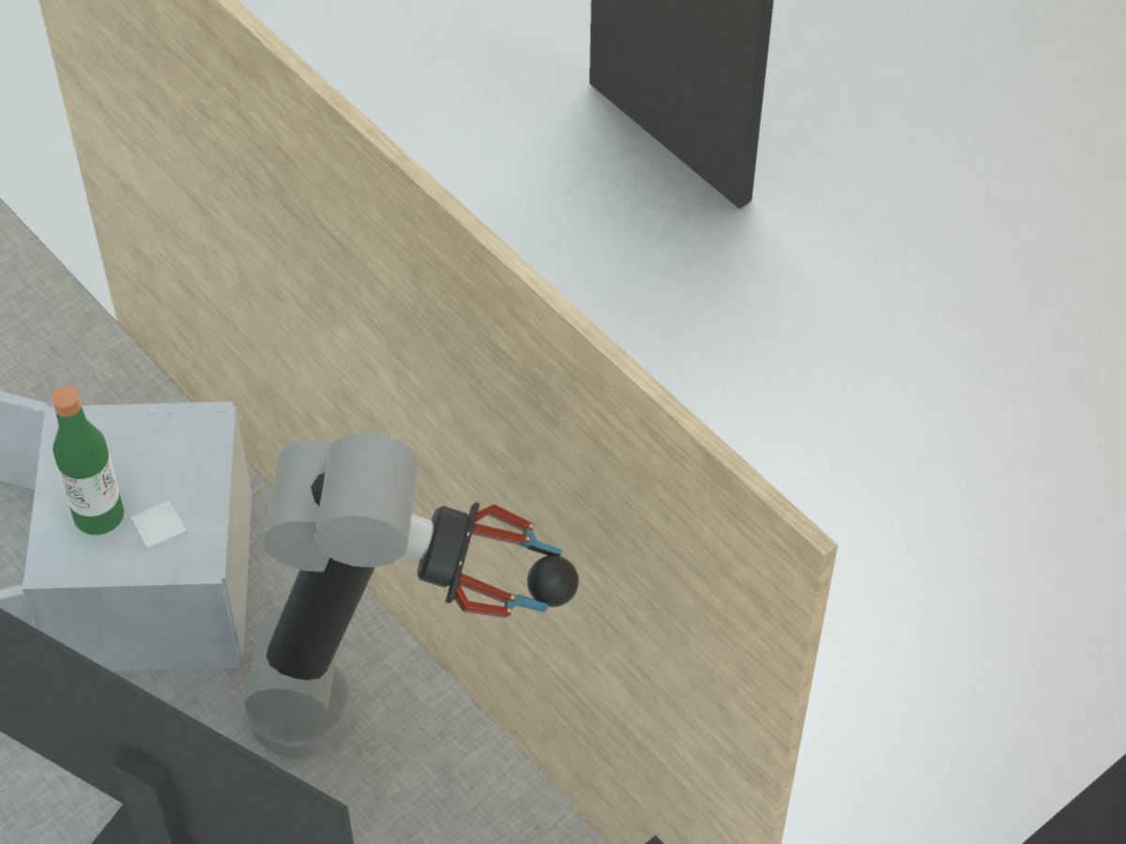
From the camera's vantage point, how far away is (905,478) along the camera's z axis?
3.678 m

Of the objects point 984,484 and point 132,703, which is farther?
point 984,484

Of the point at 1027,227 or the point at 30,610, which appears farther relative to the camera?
the point at 1027,227

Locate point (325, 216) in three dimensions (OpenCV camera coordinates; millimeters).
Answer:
(-298, -258, 2822)

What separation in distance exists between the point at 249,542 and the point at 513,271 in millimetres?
620

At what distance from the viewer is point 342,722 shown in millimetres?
2689

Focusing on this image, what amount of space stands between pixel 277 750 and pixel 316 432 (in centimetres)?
73.5

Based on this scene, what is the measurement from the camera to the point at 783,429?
373.6cm

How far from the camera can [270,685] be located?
258.3cm

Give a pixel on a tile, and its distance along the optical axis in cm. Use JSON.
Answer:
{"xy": [159, 525], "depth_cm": 265.1}

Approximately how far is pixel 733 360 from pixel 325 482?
62.53 inches

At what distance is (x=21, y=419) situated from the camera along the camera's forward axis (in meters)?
2.788

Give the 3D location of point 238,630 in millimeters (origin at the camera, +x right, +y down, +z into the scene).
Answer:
(-394, 254, 2737)

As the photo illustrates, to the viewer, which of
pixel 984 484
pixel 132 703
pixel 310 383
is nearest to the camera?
pixel 132 703

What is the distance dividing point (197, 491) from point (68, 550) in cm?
16.6

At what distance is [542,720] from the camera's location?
320.9cm

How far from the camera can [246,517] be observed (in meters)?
2.849

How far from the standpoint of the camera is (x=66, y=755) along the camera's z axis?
8.294 feet
